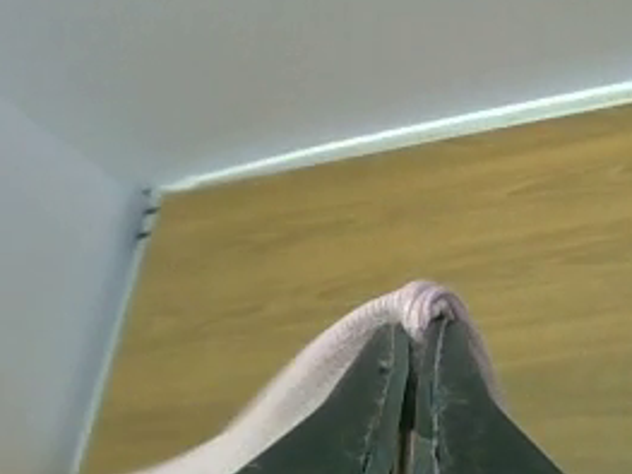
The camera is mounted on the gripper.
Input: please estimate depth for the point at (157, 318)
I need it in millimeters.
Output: 969
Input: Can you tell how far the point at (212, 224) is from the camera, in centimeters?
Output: 99.3
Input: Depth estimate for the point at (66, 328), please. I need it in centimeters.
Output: 99.2
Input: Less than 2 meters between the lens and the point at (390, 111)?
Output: Yes.
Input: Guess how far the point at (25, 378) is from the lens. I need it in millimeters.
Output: 947
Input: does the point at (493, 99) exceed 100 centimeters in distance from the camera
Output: No.
